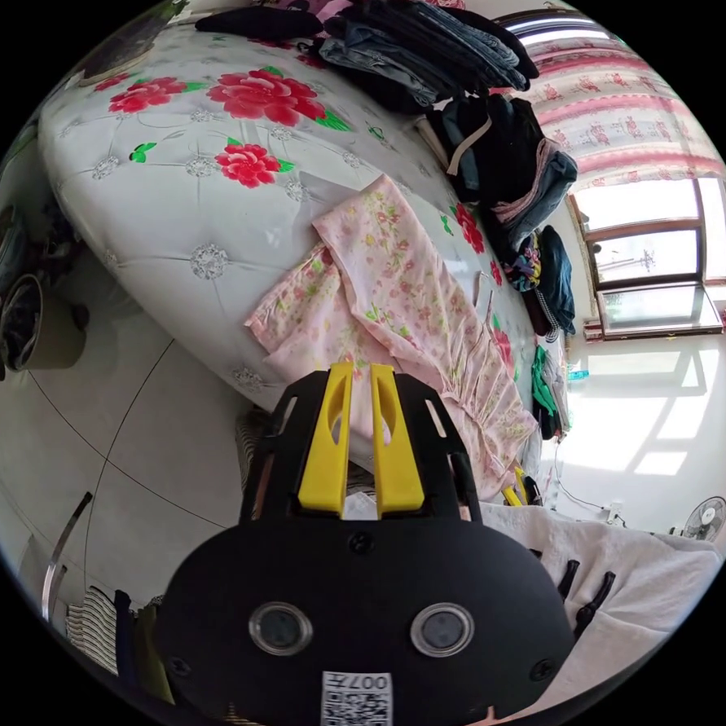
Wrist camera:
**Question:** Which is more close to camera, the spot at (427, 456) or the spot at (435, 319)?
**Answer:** the spot at (427, 456)

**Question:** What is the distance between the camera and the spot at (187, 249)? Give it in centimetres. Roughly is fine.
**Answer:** 15cm

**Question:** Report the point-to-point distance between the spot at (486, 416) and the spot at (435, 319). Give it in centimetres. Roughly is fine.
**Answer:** 26cm

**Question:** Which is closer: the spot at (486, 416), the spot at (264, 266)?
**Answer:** the spot at (264, 266)

